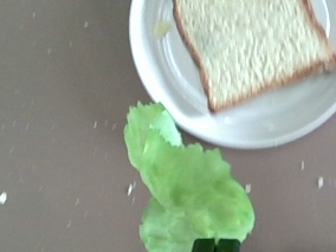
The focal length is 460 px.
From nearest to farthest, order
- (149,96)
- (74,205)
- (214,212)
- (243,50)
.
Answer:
1. (214,212)
2. (243,50)
3. (149,96)
4. (74,205)

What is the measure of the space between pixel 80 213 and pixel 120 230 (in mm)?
40

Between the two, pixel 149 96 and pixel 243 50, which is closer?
pixel 243 50

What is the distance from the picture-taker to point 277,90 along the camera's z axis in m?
0.380

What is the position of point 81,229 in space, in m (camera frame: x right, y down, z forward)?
(-0.077, 0.094, 0.446)

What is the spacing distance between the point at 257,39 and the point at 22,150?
0.241m

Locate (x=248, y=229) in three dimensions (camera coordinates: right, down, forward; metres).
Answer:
(0.028, 0.036, 0.161)

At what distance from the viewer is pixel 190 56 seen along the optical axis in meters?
0.388

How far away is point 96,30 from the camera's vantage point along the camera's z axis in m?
0.424

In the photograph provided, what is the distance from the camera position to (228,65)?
1.224 ft

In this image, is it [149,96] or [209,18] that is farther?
[149,96]

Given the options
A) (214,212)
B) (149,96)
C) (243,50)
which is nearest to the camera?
(214,212)

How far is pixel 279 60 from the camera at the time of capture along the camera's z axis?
36.1 cm

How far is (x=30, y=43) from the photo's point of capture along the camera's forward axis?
44.2cm

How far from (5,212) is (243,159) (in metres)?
0.231

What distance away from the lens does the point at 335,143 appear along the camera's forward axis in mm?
377

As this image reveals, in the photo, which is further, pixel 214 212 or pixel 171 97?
pixel 171 97

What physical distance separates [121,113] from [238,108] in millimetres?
107

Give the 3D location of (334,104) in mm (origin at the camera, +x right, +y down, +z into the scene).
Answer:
(133, -17, 353)

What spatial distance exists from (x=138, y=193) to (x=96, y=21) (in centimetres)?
15.9

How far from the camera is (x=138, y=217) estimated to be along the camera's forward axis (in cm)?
43.1

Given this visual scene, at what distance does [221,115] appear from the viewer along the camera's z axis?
0.388 meters
